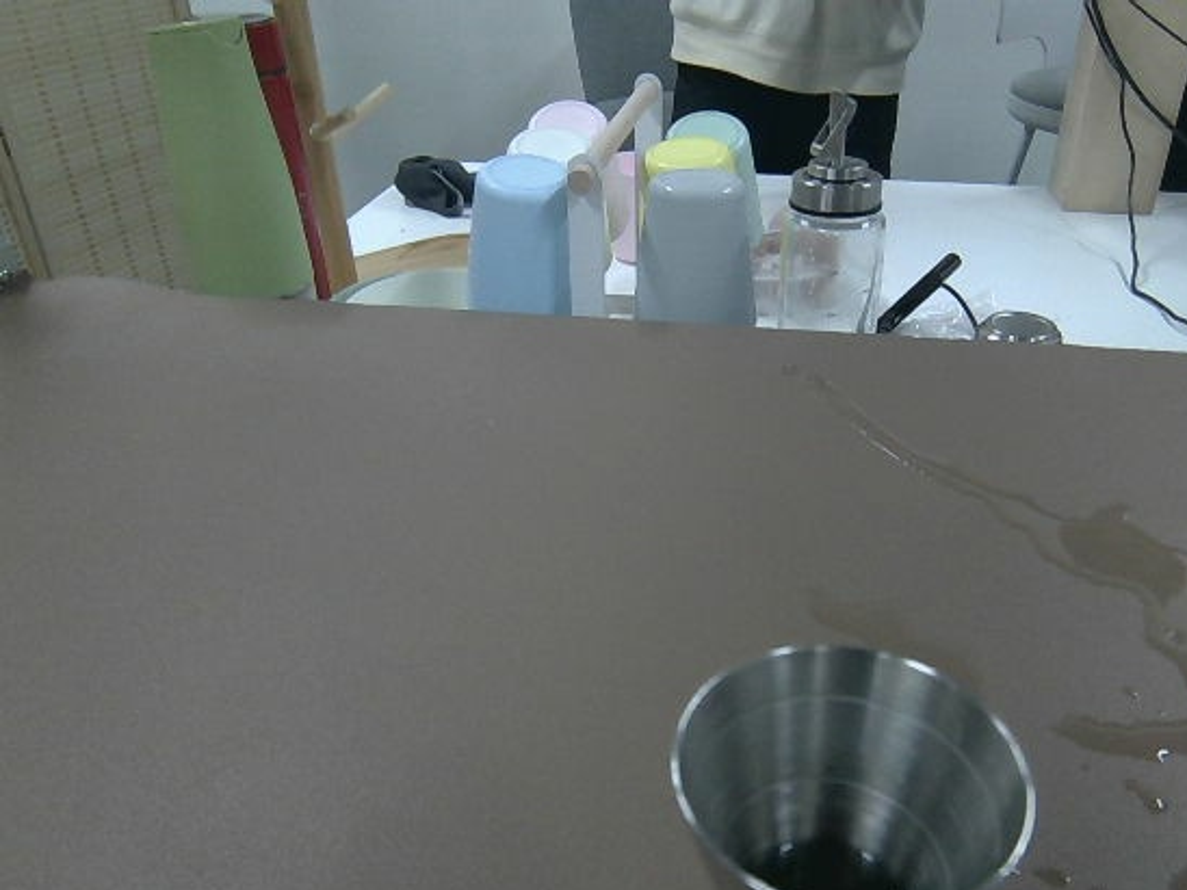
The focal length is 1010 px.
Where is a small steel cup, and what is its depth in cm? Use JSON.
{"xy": [854, 795], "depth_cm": 15.7}
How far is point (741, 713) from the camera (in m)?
0.149
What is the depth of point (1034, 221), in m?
1.035
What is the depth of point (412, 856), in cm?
25.8
